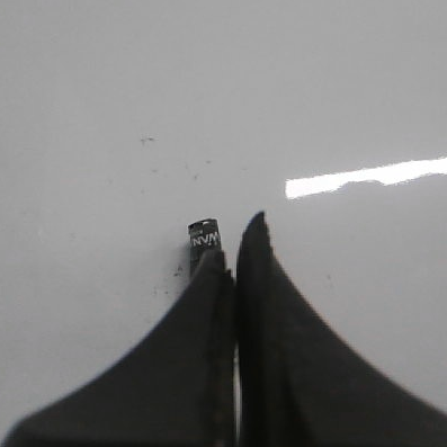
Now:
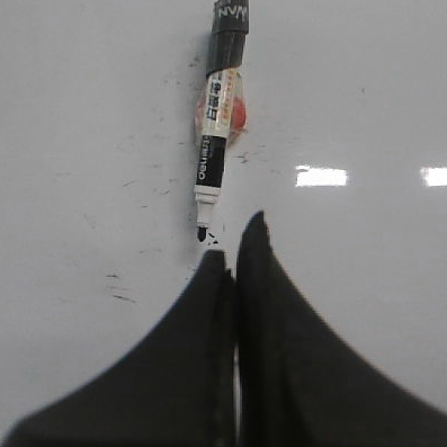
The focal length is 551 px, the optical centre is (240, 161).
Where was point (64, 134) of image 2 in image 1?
[72, 354]
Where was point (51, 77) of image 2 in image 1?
[53, 303]
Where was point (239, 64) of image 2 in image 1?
hidden
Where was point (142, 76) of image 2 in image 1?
[134, 291]
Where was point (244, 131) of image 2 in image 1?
hidden
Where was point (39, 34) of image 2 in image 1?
[37, 266]
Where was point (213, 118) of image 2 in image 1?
hidden
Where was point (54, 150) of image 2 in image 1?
[65, 370]
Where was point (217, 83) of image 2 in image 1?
hidden
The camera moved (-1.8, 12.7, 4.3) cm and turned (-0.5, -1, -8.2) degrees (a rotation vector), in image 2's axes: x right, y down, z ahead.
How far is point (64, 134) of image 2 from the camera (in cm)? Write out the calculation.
Match in image 1: (72, 354)
Lens distortion: small
Without the rotation = (72, 354) rotated by (0.5, 1, 8.2) degrees = (58, 323)
Parallax in y = 323 − 134 = 189 px
Pixels from centre = 323 − 161 = 162 px
Depth = (focal length × move down − pixels from centre × move ahead) / parallax = (551 × 12.7 − 162 × 4.3) / 189 = (6997.7 − 696.6) / 189 = 6301.1 / 189 = 33.3 cm
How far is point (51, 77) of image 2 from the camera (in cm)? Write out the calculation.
Match in image 1: (53, 303)
Lens distortion: small
Without the rotation = (53, 303) rotated by (0.5, 1, 8.2) degrees = (46, 270)
Parallax in y = 270 − 77 = 193 px
Pixels from centre = 270 − 161 = 109 px
Depth = (focal length × move down − pixels from centre × move ahead) / parallax = (551 × 12.7 − 109 × 4.3) / 193 = (6997.7 − 468.7) / 193 = 6529 / 193 = 33.8 cm
